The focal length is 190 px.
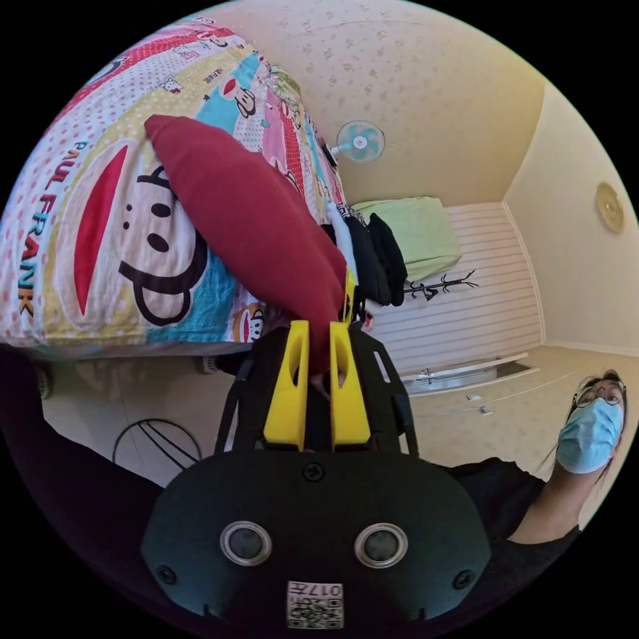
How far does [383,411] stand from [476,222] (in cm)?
343.8

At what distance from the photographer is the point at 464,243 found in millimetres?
2109

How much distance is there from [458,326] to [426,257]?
1.035 metres

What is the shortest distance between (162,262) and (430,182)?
282.6cm

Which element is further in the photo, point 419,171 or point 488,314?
point 488,314

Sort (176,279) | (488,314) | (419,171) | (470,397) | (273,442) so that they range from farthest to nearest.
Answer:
(488,314)
(419,171)
(470,397)
(176,279)
(273,442)

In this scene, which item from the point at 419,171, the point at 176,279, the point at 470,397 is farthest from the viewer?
the point at 419,171

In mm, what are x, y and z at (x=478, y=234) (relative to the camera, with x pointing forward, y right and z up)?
(2008, 2355, 1352)

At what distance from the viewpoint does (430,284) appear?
2256 millimetres

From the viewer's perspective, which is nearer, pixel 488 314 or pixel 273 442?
pixel 273 442

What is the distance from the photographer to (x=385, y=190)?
1.956 m

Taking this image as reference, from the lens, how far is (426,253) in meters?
2.010

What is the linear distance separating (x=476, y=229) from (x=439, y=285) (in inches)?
48.05

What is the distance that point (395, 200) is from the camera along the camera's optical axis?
6.801 feet

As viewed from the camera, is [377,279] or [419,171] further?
[419,171]

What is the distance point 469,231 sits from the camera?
206.6cm

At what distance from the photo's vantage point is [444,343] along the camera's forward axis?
7.396ft

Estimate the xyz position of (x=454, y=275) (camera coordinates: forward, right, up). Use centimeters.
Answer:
(217.5, 186.4, 69.7)

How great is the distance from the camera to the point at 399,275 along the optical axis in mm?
741

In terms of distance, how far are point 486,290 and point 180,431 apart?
3.382 m

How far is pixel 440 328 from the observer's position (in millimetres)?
2277

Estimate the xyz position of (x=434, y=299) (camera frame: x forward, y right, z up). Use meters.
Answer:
(2.301, 1.556, 0.358)

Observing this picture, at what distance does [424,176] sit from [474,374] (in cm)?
232.1
